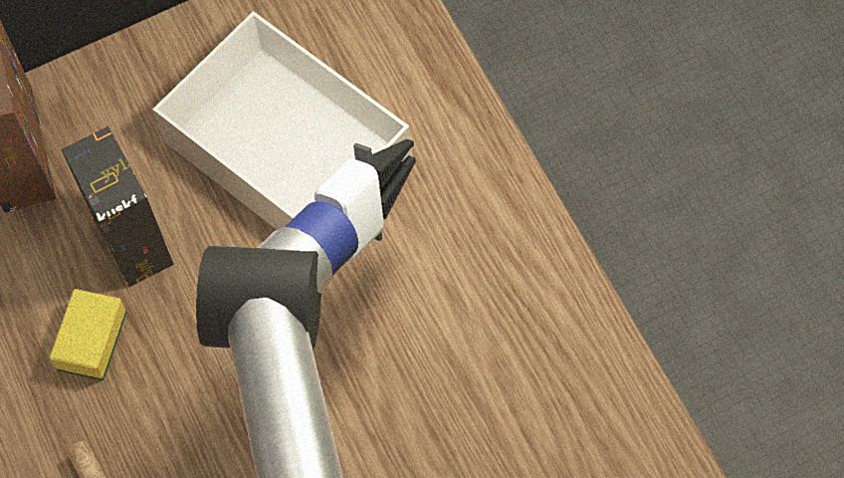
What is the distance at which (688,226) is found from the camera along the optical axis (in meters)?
3.203

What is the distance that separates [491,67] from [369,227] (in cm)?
133.2

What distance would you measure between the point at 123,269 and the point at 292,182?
9.08 inches

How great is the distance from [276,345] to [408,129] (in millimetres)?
514

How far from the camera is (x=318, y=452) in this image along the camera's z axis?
1.791 metres

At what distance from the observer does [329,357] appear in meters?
2.278

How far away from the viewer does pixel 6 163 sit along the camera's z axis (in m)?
2.287

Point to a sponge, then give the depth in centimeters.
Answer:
[88,335], 226.5 centimeters

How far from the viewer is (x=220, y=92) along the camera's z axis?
2436 millimetres

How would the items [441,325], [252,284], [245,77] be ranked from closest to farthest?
[252,284] < [441,325] < [245,77]

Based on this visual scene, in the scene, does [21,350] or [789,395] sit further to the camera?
[789,395]

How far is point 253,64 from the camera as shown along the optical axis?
2.450 meters

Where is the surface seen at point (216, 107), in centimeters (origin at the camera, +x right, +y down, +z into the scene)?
(-25.1, -16.1, 242.7)

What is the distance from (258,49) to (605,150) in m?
0.965

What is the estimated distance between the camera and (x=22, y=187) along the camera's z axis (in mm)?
2343

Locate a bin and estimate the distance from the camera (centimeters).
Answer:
(271, 120), 241.4 centimeters

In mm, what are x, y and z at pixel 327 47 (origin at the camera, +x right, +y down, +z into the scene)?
(-116, -237, 2458)

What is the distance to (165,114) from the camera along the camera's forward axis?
7.756 feet

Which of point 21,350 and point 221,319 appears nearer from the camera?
point 221,319
